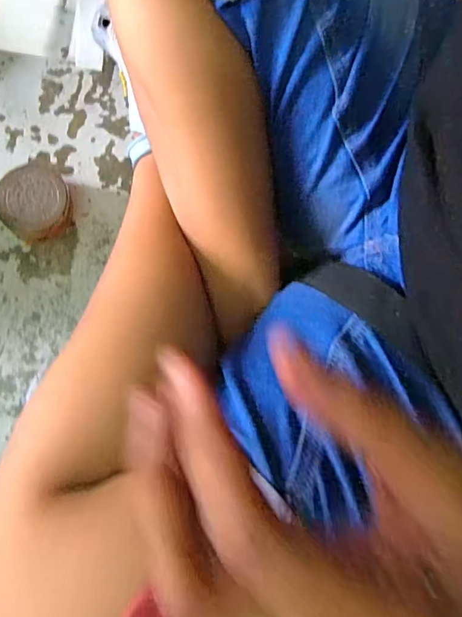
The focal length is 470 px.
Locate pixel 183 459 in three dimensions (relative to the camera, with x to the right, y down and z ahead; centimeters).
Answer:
(-1.6, 3.9, 14.7)

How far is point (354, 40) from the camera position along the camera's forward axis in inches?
12.88

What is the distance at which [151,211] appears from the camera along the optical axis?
1.339 feet

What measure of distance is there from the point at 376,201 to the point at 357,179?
0.071 feet

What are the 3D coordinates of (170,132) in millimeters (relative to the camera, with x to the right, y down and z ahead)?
(-49, -146, 365)

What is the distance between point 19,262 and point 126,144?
0.174m

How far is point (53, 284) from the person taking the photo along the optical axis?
467mm

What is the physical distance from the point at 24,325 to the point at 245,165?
0.271m

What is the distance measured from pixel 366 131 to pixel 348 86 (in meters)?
0.036

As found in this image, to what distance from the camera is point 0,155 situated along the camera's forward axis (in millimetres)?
456

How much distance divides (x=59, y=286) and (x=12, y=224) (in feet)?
0.273

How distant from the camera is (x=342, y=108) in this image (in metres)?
0.351

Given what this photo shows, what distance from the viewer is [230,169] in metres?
0.372

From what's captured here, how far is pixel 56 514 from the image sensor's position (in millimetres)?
266

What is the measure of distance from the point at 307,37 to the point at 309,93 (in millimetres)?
42

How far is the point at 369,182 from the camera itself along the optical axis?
38.3 centimetres

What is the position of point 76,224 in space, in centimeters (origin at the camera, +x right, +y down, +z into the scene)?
(-16.5, -9.0, 47.4)

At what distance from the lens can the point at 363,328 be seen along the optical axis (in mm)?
352
